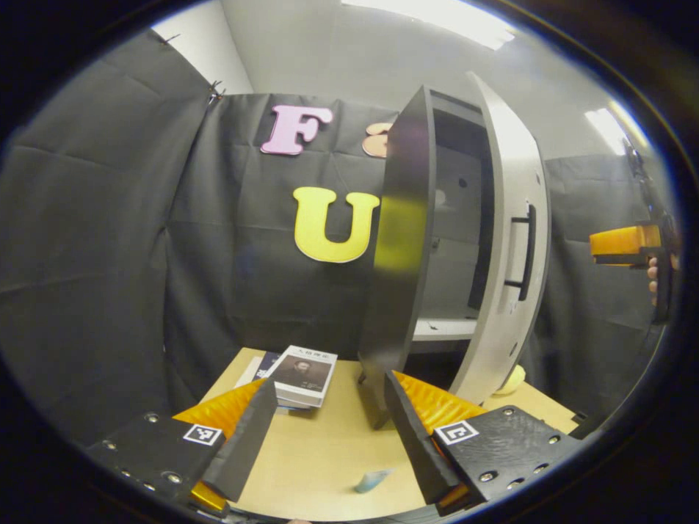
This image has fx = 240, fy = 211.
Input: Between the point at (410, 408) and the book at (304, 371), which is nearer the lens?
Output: The point at (410, 408), I think.
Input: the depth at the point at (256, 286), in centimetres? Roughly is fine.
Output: 88 cm or so.
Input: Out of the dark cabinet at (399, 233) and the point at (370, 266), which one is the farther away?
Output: It's the point at (370, 266).
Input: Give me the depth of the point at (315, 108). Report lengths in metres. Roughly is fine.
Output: Roughly 0.96 m from the viewpoint.
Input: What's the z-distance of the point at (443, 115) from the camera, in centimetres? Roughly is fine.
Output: It's about 49 cm away.
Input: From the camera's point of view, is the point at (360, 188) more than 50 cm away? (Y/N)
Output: Y.
